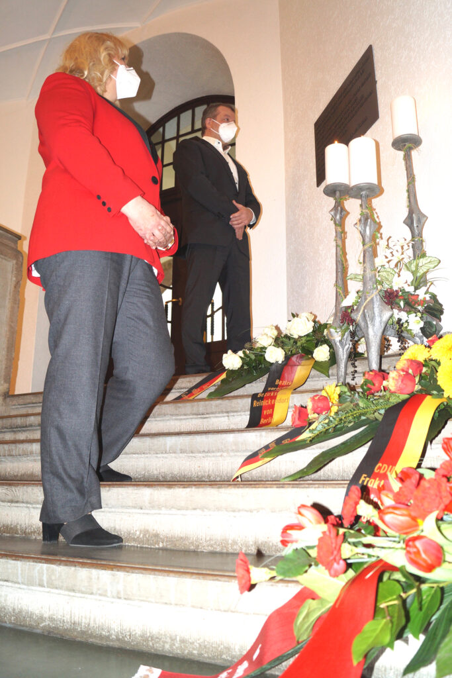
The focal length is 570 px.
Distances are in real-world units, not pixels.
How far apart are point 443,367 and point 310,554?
59cm

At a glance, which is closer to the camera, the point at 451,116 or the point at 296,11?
the point at 451,116

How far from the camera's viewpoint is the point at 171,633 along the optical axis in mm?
979

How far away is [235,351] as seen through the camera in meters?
2.95

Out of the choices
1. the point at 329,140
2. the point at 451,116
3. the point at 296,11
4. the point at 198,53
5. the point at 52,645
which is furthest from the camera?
the point at 198,53

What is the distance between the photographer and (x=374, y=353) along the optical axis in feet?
5.65

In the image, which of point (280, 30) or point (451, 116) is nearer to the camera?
point (451, 116)

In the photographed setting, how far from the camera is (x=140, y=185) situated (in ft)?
5.07

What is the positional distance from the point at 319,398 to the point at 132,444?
79cm

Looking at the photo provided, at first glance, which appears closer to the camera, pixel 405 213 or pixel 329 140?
pixel 405 213

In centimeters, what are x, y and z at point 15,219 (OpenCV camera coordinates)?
(-183, -104, 493)

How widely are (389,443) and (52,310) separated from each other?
0.82 meters

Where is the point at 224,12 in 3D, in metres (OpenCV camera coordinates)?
(-0.02, -2.59, 4.52)

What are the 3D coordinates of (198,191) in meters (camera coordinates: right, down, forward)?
(-0.15, -0.79, 3.04)

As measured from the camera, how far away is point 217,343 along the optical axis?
4.50 metres

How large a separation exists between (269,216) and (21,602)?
3240 mm

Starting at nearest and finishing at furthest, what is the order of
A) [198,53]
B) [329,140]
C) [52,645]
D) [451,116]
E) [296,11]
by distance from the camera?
[52,645], [451,116], [329,140], [296,11], [198,53]

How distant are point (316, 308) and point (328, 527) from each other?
8.53ft

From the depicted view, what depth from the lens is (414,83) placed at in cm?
227

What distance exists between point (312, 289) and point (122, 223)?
1981mm

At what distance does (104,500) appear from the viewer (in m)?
1.45

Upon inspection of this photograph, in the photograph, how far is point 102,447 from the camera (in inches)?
59.3

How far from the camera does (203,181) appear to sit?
304 centimetres
